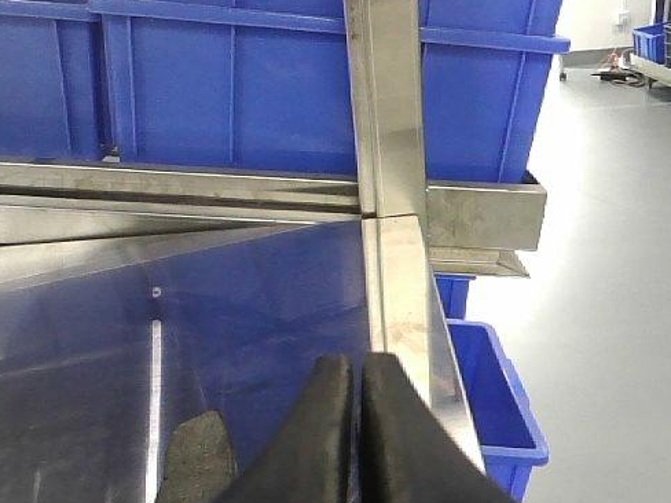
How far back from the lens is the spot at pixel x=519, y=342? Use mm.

approximately 1975 millimeters

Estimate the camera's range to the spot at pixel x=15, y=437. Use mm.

approximately 394 millimeters

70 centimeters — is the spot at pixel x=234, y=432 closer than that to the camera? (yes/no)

yes

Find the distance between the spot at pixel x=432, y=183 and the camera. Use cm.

approximately 72.3 centimeters

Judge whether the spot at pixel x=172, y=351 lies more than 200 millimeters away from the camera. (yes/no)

yes

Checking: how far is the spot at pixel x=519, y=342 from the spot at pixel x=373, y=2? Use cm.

approximately 156.1 centimeters

